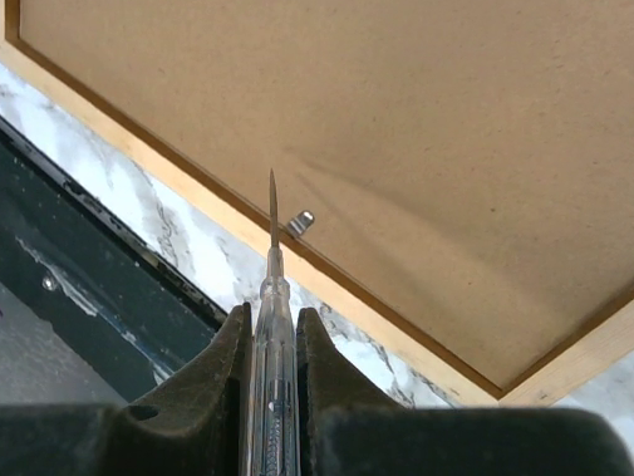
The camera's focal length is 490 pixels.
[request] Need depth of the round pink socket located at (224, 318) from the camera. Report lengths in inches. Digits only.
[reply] Not found.
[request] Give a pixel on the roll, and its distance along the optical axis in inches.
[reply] No roll visible.
[request] what is distance of the screwdriver located at (273, 373) to the camera
Report lengths in inches. Digits only.
[reply] 4.4
[request] Check whether the camera can see a clip. (Y/N)
[reply] Y.
